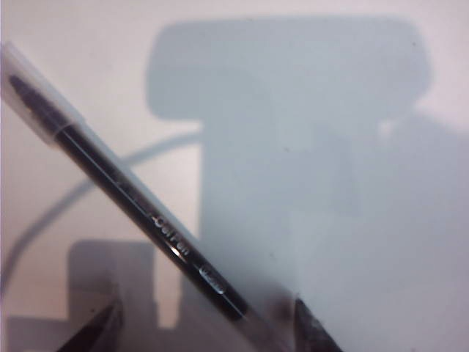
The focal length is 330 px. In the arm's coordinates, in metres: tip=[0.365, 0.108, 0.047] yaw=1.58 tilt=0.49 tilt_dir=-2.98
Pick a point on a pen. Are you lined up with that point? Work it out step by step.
Pen: pixel (28, 98)
Spot straight below the gripper: (212, 292)
Gap right in the image ≈ -0.060 m
Gap up in the image ≈ 0.060 m
Image right, in the arm's axes = (cos(yaw), sin(yaw)) = (cos(1.58), sin(1.58)) = (-0.009, 1.000)
Image up, in the arm's axes = (-sin(yaw), cos(yaw)) = (-1.000, -0.009)
Move = gap right × image right + gap up × image up = -0.060 × (-0.009, 1.000) + 0.060 × (-1.000, -0.009) = (-0.059, -0.061) m
Target = tip + move = (0.365, 0.108) + (-0.059, -0.061) = (0.306, 0.047) m
Length of the move = √((-0.059)² + (-0.061)²) = 0.085 m
Lined up (within 0.02 m)? 0.085 ≥ 0.02, so no
